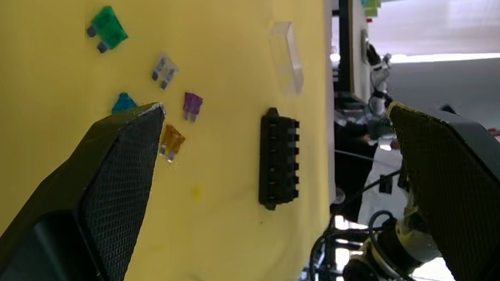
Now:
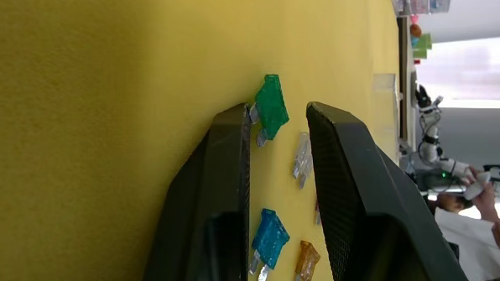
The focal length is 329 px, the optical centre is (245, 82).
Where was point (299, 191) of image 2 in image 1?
[163, 91]
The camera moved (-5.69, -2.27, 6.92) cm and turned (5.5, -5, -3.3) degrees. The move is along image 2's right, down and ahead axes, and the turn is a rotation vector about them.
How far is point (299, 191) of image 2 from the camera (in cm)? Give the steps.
Match in image 1: (163, 91)
Lens distortion: small
With the camera's turn undone = (163, 91) rotated by (-5.5, 5, 3.3) degrees = (191, 118)
Disparity in x = 191 - 299 = -108 px
Pixels from centre = 191 - 245 = -54 px
Depth = (focal length * move right - pixels from centre * move ahead) / disparity = (329 * (-5.69) - (-54) * 6.92) / (-108) = (-1872.01 - (-373.68)) / (-108) = -1498.33 / (-108) = 13.9 cm
